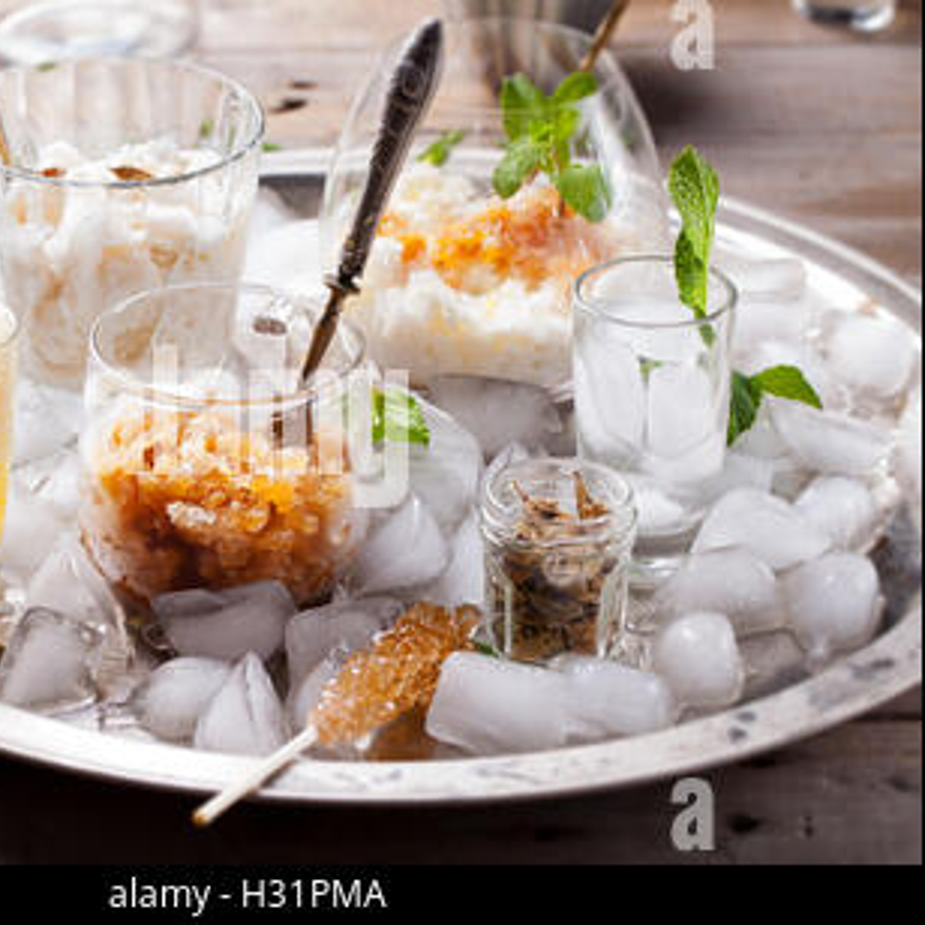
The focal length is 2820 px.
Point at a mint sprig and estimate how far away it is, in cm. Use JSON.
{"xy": [695, 229], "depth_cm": 91.5}
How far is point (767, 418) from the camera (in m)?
0.96
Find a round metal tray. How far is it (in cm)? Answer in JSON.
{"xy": [118, 758], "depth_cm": 81.4}
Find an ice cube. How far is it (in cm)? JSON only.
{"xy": [761, 530], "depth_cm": 90.2}
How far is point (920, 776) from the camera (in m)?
0.85
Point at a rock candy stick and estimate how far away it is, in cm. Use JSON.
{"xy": [367, 692], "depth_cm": 83.8}
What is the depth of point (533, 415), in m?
0.96
